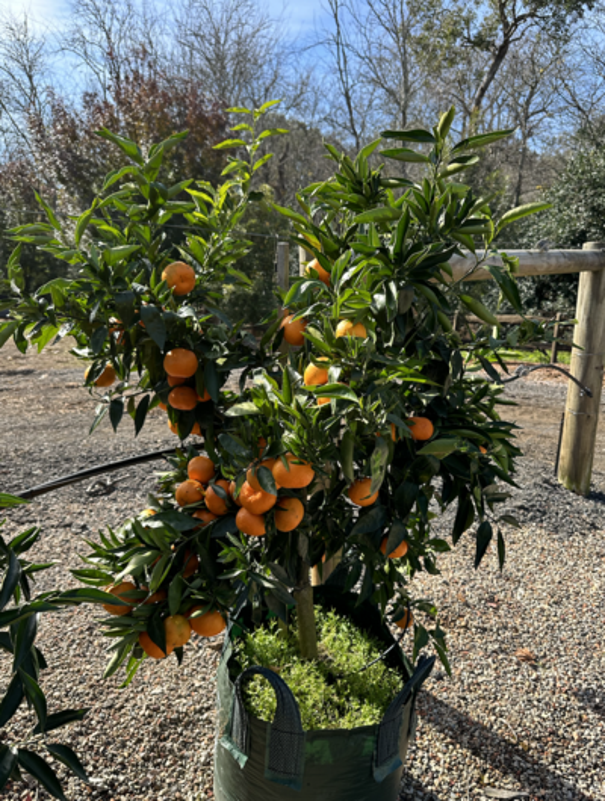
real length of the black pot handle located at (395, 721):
0.9 feet
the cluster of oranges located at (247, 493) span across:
0.8 feet
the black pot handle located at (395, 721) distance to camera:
5.3 feet
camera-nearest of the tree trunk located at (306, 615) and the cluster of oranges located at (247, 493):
the cluster of oranges
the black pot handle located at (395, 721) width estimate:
0.2 feet
